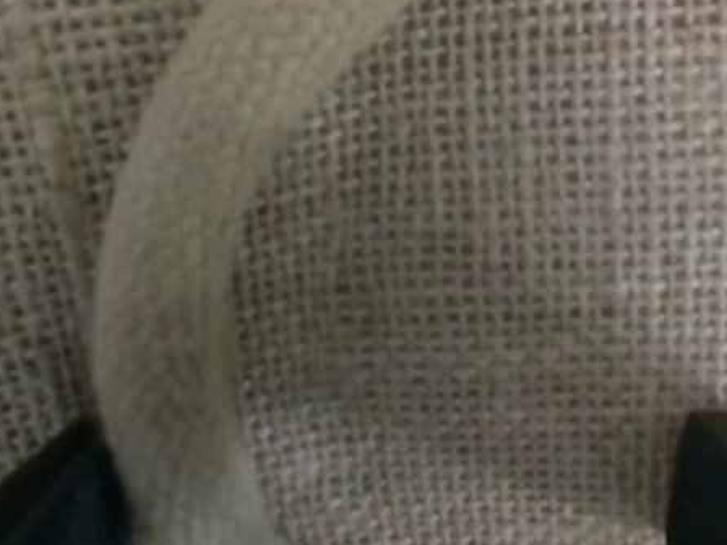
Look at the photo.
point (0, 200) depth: 112 millimeters.
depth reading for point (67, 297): 116 millimeters.
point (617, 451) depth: 126 millimeters.
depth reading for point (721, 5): 107 millimeters.
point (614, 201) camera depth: 114 millimeters.
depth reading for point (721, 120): 112 millimeters.
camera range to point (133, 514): 119 millimeters.
